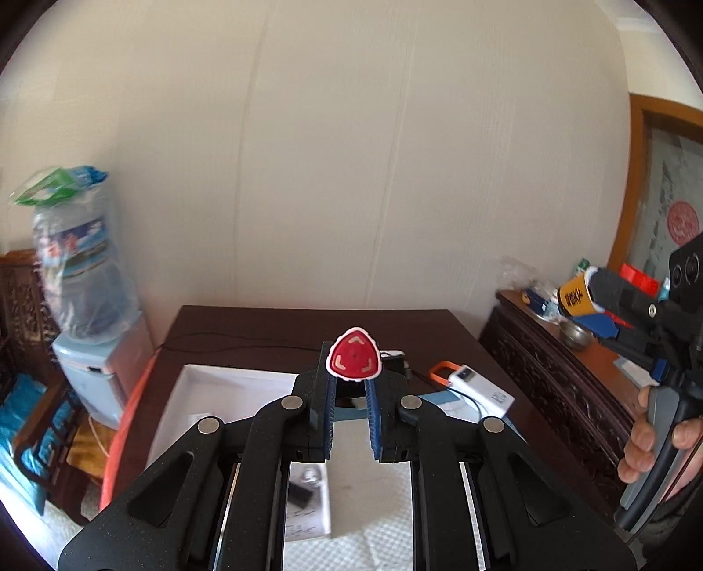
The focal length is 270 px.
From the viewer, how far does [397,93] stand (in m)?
0.573

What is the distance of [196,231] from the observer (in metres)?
0.633

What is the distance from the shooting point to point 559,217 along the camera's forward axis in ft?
2.801

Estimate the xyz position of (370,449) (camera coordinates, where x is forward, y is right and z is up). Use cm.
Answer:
(38.5, 3.6, -26.4)

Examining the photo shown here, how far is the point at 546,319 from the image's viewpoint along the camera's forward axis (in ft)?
2.462

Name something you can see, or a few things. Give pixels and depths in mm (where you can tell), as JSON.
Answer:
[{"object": "white marker", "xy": [354, 361], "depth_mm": 92}, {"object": "dark table", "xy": [264, 325], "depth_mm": 653}, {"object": "carved sideboard", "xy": [563, 387], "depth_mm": 592}, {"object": "lighter", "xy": [576, 299]}, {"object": "water dispenser", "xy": [84, 281]}]

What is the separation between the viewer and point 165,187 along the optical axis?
0.559 metres

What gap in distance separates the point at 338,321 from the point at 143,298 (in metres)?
0.616

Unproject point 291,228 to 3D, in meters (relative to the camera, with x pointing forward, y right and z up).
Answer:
(0.689, -0.147, 0.155)

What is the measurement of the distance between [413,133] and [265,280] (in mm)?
575

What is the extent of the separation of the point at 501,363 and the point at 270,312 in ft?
2.777

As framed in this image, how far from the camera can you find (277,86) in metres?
0.514

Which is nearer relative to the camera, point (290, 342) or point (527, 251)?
point (290, 342)

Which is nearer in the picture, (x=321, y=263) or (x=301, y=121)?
(x=301, y=121)

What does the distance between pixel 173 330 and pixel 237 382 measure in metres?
0.254

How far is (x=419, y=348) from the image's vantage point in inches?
26.17

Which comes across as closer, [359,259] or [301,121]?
[301,121]

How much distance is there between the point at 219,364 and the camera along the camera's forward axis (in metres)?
0.500
